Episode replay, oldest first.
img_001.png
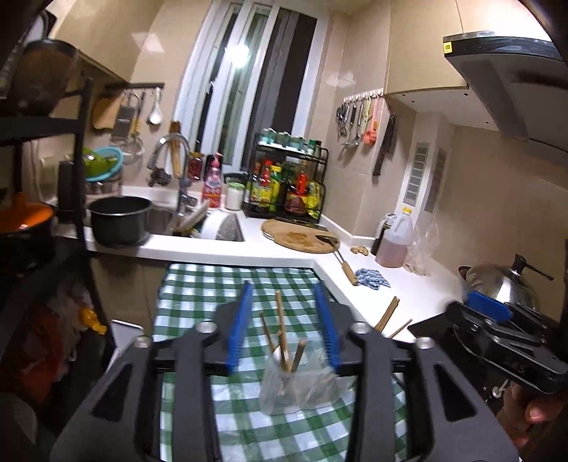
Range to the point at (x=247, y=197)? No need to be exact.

The camera is 1.14 m from the point at (x=247, y=197).

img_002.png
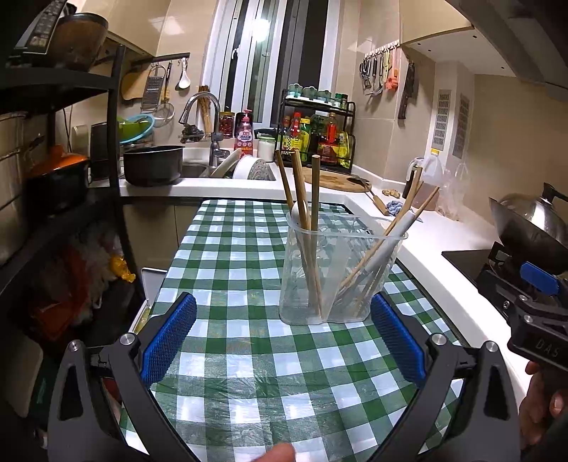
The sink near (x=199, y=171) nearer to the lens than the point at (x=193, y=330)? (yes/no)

no

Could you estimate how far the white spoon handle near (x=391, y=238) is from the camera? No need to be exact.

Maybe 0.24 m.

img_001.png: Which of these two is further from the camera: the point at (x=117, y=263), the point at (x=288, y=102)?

The point at (x=288, y=102), I'd say.

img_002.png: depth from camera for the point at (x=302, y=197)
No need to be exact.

I'd estimate 0.21 m.

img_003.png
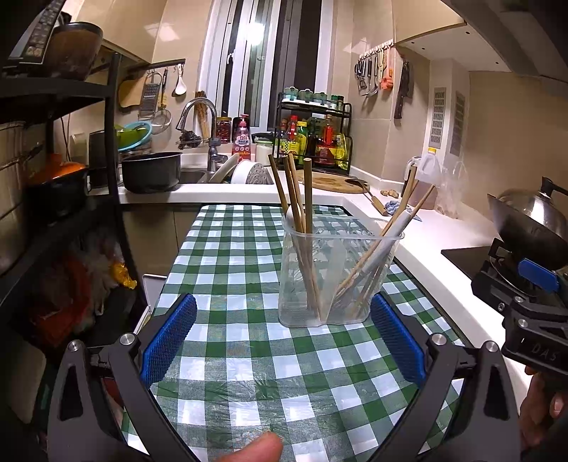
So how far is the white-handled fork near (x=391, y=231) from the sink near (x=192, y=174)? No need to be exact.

I get 0.92 m.

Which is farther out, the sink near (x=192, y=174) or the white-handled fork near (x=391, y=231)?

My answer is the sink.

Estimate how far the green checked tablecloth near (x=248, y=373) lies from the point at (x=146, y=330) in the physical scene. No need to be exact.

Roughly 0.19 m in a straight line.

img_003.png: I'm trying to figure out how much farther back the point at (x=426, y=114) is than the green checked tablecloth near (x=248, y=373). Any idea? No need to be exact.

Roughly 0.53 m farther from the camera.

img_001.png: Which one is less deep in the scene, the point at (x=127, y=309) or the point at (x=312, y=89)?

The point at (x=127, y=309) is closer to the camera.

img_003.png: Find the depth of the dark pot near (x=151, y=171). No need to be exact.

Somewhere near 0.55 m.

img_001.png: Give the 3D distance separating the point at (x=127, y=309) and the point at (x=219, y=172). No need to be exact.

Roughly 0.79 m.

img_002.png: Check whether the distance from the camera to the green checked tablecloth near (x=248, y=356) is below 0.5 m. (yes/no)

yes

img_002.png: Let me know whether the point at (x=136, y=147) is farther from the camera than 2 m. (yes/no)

no

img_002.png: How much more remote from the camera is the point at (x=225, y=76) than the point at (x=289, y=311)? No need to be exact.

Looks like 0.77 m.

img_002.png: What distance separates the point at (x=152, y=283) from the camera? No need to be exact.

0.76 m from the camera.

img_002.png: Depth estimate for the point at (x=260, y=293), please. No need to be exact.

It's roughly 0.34 m from the lens.

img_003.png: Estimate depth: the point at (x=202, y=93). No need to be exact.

I'd say 1.02 m.

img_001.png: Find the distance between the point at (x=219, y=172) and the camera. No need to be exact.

I'd estimate 1.07 m.

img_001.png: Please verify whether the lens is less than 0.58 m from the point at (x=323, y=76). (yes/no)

no

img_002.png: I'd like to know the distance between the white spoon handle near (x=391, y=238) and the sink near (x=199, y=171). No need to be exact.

I get 0.90 m.

